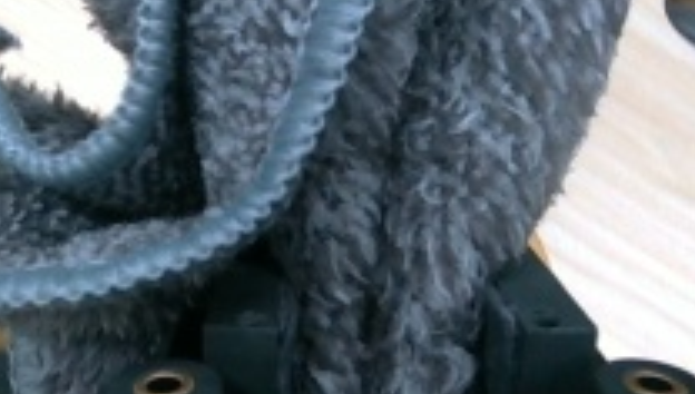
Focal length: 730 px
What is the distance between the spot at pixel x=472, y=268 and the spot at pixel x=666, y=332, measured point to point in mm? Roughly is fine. approx. 204 millimetres
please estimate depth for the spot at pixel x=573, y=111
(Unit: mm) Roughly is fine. approx. 83 millimetres
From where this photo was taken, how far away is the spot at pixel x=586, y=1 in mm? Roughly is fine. approx. 79 millimetres
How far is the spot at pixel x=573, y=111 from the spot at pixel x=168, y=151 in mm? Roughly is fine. approx. 48 millimetres
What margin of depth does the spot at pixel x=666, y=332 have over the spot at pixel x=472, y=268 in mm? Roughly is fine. approx. 175 millimetres
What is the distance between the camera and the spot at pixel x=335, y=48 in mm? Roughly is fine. approx. 74 millimetres
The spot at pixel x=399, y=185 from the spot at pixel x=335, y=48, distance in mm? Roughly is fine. approx. 18 millimetres
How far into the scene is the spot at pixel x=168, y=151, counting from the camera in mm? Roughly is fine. approx. 90 millimetres
